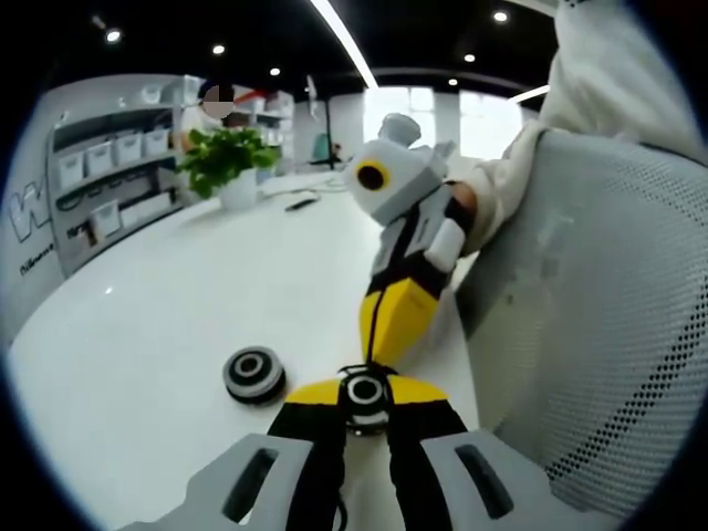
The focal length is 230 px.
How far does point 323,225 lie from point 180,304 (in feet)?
1.001

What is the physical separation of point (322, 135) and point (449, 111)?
4.005m

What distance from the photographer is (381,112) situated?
4.382 meters

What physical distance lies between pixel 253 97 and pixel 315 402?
419.4cm

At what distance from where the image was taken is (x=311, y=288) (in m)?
0.254

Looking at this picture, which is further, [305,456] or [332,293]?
[332,293]

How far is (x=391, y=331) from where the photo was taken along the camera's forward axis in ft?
0.436

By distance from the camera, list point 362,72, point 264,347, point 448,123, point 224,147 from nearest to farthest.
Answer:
point 264,347 → point 224,147 → point 362,72 → point 448,123

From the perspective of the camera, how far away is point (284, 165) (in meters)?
4.055

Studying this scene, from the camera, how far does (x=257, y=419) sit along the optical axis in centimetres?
11.7

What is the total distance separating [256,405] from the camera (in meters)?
0.126

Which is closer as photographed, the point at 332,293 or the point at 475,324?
the point at 475,324

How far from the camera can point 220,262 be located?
0.328m

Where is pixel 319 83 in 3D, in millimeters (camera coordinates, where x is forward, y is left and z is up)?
(4060, 952, 4314)

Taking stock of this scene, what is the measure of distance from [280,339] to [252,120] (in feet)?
12.538

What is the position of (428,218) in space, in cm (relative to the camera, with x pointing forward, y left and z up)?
(16.2, -4.9, 3.8)

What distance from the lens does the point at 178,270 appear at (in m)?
0.312
